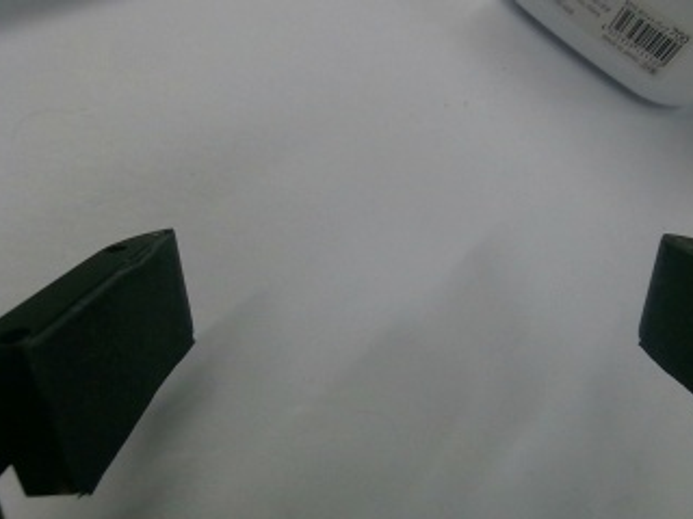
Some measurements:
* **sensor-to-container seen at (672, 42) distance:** 0.163 metres
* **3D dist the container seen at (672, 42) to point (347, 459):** 0.183 metres
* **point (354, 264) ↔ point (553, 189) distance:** 0.077 metres
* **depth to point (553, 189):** 0.156 metres
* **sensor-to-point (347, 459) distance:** 0.106 metres
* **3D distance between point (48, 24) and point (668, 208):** 0.217 metres
